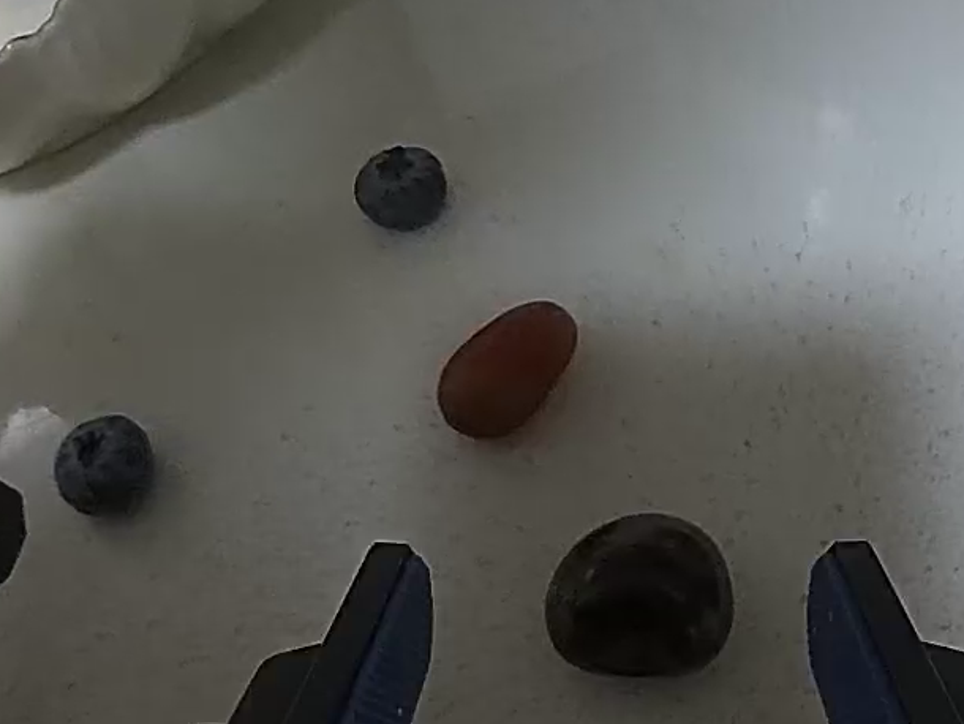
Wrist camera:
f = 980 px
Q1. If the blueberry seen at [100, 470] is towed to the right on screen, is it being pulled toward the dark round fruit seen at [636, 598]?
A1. yes

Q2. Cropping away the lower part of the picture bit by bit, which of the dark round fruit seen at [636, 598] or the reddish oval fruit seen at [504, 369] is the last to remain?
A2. the reddish oval fruit

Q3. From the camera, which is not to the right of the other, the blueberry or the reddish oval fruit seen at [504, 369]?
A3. the blueberry

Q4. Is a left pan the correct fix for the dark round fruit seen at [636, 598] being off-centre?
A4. no

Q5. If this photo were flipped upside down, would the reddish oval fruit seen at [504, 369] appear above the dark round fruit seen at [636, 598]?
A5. no

